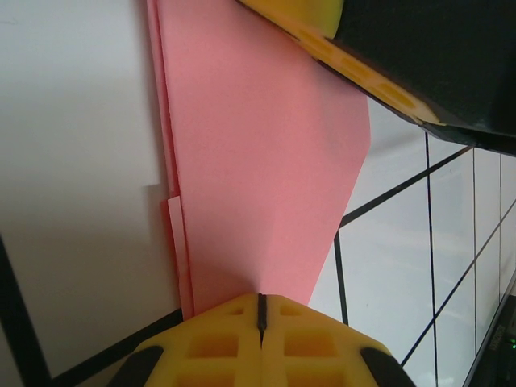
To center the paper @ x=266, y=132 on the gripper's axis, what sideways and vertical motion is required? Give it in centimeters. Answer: right: 0.1; up: 4.6
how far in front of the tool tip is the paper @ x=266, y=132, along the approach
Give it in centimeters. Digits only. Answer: 2.6
